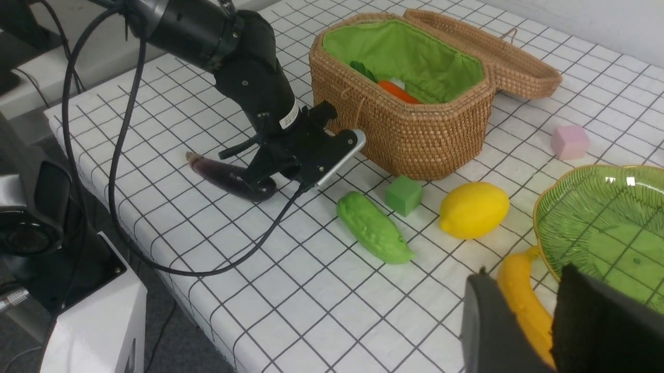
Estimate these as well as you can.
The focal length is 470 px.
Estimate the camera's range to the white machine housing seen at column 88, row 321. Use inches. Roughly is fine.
23in
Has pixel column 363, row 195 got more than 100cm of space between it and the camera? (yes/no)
no
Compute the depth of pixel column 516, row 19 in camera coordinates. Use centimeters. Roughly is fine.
94cm
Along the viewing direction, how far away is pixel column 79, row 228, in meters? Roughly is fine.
0.55m
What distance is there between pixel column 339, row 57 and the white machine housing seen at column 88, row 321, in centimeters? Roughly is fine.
50cm
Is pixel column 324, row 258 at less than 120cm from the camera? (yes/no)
yes
